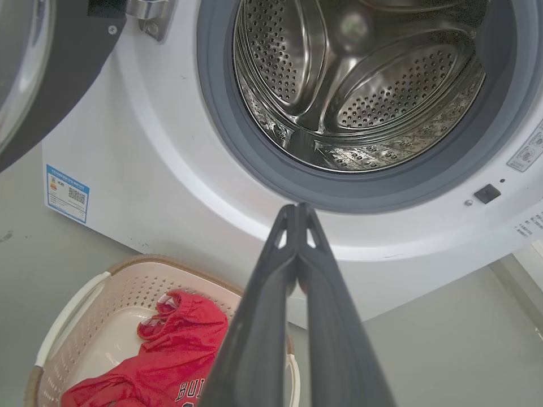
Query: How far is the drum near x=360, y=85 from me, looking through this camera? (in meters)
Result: 0.633 metres.
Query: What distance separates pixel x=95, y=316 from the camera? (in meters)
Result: 0.424 metres.
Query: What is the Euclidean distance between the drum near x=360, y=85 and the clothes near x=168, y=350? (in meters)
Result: 0.646 metres.
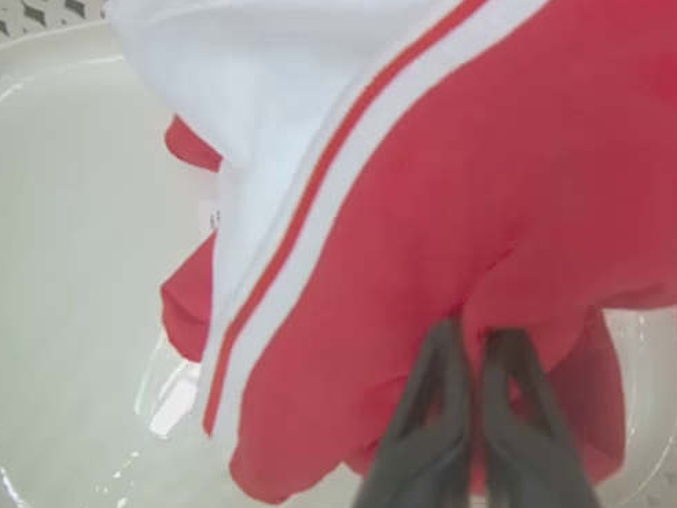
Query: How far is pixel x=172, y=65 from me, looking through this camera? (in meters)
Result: 0.179 metres.
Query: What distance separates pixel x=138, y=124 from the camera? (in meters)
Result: 0.266 metres.
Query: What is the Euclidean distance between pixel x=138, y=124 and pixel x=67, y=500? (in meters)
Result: 0.140 metres.
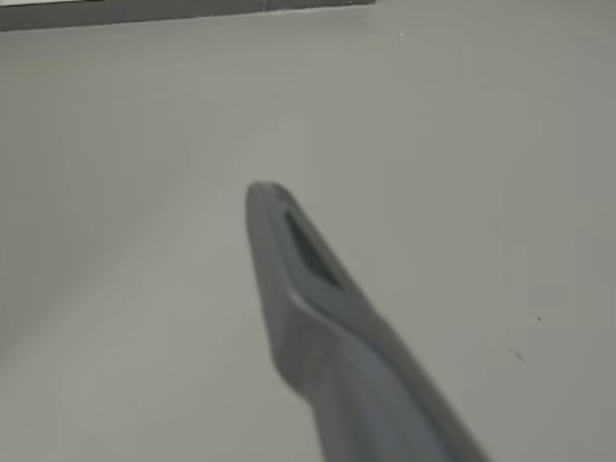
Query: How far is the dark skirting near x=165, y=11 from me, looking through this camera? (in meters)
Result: 0.912 metres.
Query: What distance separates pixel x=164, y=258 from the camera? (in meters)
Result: 0.653 metres.
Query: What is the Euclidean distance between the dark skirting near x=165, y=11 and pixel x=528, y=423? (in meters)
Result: 0.677 metres.
